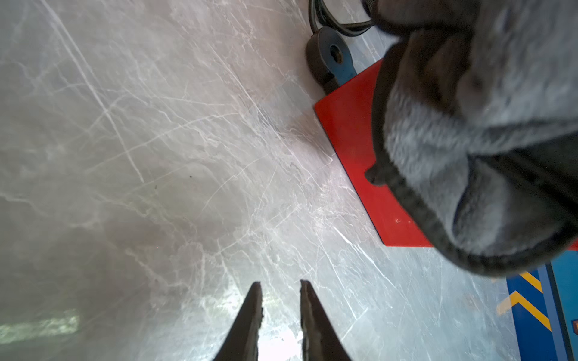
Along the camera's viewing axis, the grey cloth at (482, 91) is 5.9 cm out.
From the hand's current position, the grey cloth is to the right.
